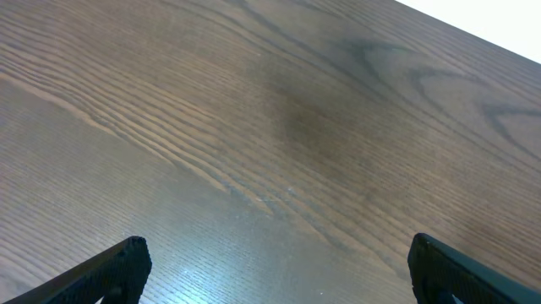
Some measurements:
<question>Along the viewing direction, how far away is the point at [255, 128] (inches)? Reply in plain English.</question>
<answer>Measured from the camera, the point at [255, 128] is 13.9 in away.</answer>
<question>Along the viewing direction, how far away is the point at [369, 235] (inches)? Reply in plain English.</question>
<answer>The point at [369, 235] lies at roughly 13.0 in from the camera.</answer>
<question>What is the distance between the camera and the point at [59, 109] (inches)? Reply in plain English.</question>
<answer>The range from the camera to the point at [59, 109] is 13.8 in.</answer>
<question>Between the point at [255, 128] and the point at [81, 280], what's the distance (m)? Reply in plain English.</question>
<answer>From the point at [255, 128] to the point at [81, 280] it is 0.296 m.</answer>
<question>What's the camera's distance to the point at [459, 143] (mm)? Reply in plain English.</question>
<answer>In this image, the depth of the point at [459, 143] is roughly 357 mm.</answer>
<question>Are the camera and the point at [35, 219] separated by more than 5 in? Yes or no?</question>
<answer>yes</answer>
